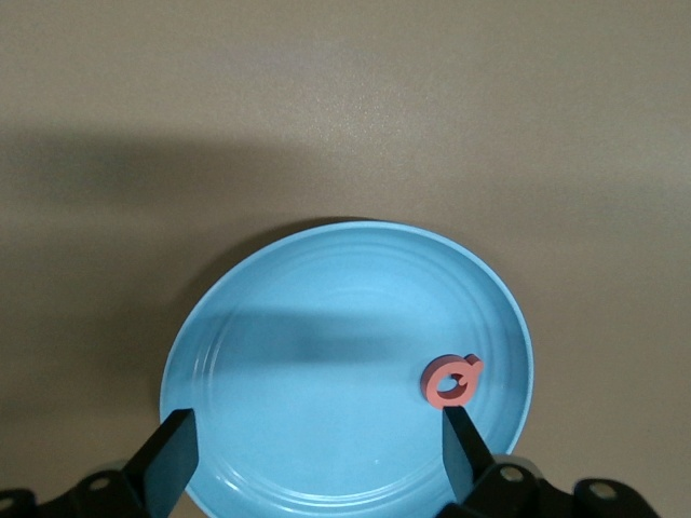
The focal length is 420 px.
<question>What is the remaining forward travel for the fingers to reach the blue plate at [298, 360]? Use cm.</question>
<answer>6.4 cm</answer>
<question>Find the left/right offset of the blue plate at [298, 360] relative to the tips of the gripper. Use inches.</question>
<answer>0.6 in left</answer>
